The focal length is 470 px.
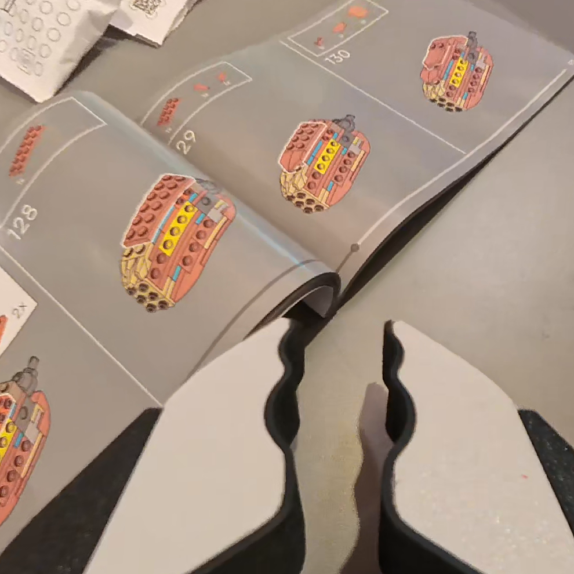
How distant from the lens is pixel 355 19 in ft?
0.891

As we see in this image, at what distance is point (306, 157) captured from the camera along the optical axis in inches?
7.99

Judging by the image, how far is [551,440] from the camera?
76 mm

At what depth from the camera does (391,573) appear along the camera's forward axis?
6.6 cm

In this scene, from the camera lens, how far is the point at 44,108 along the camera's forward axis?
19.9 cm
